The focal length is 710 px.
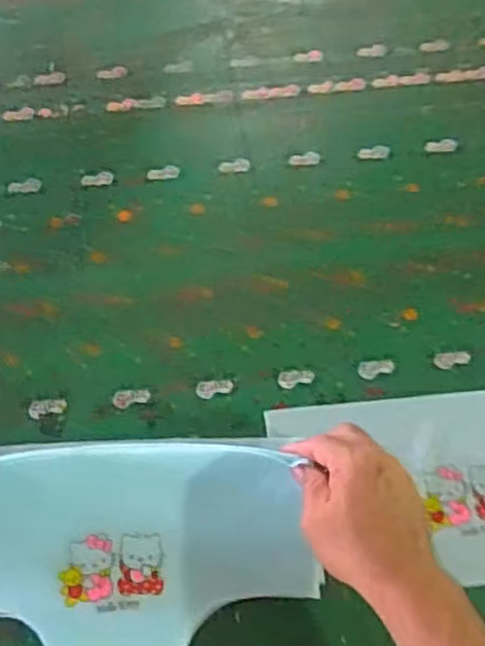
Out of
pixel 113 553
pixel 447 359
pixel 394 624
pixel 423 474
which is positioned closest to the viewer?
pixel 394 624

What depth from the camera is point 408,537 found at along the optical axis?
18.81 inches

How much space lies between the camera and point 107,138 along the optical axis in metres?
0.80

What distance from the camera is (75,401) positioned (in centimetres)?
63.1

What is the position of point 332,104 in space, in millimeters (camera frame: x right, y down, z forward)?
(98, -244, 859)

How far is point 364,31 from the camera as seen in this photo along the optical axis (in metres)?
0.93

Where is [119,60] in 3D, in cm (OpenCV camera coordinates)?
(-14.6, -30.2, 85.9)

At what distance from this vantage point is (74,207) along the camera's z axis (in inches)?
29.28

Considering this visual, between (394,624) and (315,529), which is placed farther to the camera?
(315,529)

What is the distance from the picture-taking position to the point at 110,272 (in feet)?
2.30

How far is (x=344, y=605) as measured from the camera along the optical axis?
1.849 ft

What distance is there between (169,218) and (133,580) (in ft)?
1.22

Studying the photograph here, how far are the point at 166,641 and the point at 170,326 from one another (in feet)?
0.94

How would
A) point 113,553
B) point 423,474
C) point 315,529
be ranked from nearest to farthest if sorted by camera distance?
point 315,529 < point 113,553 < point 423,474

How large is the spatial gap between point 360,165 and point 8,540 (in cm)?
53.8

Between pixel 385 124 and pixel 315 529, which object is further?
pixel 385 124

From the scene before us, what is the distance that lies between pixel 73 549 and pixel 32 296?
25.4cm

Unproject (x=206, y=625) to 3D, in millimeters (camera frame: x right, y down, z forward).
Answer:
(-29, 240, 538)

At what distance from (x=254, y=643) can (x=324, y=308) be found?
1.072 ft

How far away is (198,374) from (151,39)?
1.467ft

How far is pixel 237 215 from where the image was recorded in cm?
76.2

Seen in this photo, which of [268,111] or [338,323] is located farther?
[268,111]

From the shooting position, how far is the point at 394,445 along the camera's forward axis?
0.63 m
